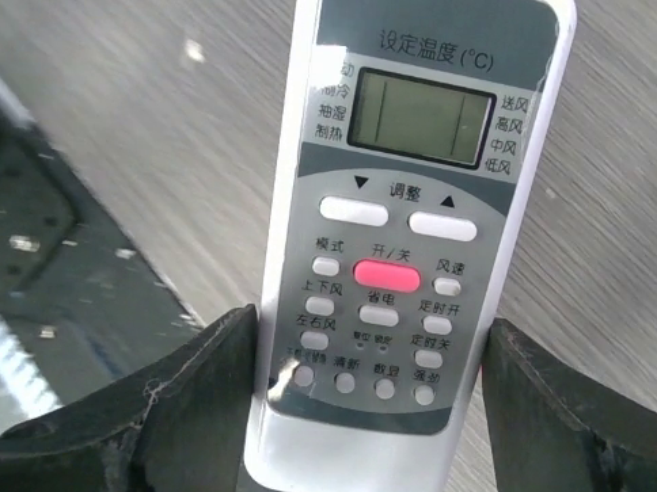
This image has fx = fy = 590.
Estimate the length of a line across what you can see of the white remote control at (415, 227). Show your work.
Real span ≈ 5.1 cm
Edge pixels: (273, 205), (513, 243)
Span in pixels = √((513 - 273)² + (243 - 205)²) = 243 px
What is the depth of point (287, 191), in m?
0.121
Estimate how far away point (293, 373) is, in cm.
13.6
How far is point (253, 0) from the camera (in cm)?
29.5
